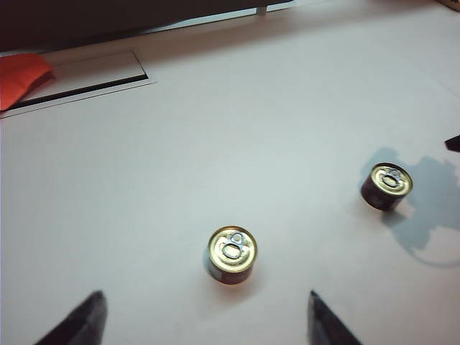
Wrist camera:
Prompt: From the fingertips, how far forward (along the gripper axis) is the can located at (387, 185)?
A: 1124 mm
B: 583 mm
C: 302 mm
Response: C: 302 mm

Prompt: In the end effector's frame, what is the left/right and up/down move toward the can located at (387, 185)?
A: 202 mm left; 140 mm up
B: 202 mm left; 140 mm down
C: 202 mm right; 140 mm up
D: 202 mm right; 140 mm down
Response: D: 202 mm right; 140 mm down

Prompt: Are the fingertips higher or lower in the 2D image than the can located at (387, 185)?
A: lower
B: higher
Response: A: lower

